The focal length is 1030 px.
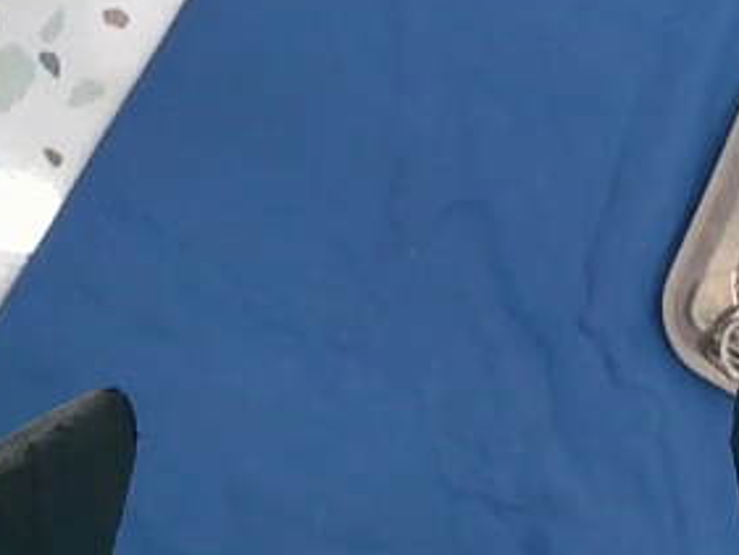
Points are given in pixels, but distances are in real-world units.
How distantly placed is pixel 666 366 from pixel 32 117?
0.29m

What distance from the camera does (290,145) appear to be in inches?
17.01

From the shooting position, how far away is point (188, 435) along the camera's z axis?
414 mm

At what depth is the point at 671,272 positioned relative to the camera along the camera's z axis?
46.1 centimetres

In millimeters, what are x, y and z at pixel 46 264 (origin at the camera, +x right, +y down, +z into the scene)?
(-123, -6, 410)

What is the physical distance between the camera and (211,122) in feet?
1.40

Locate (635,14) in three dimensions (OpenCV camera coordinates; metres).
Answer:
(0.126, -0.125, 0.471)

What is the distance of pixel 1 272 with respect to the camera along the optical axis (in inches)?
16.14

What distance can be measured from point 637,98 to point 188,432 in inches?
9.78

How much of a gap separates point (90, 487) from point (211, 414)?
28.0cm

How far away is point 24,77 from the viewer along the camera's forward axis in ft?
1.37

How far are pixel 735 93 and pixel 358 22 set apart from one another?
186mm

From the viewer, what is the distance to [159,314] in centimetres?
41.5

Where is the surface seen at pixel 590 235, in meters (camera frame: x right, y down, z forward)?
(0.100, -0.019, 0.456)

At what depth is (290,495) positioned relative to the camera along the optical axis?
1.375 feet

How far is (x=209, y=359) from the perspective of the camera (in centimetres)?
41.8
